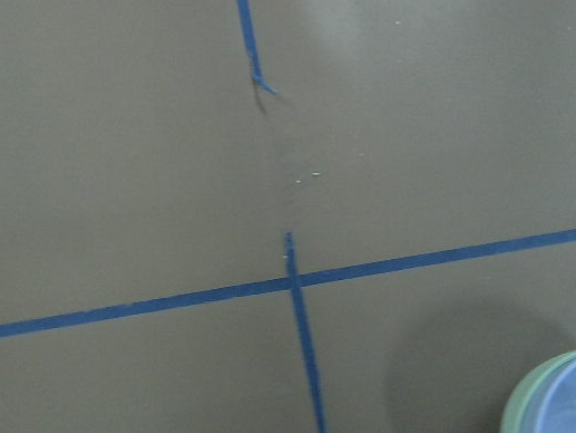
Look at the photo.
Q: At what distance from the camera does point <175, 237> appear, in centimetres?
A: 42.3 centimetres
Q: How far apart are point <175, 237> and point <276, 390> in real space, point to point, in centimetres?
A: 14.5 centimetres
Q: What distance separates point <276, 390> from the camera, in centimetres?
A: 40.7 centimetres
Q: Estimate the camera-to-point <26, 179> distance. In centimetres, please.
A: 42.5 centimetres
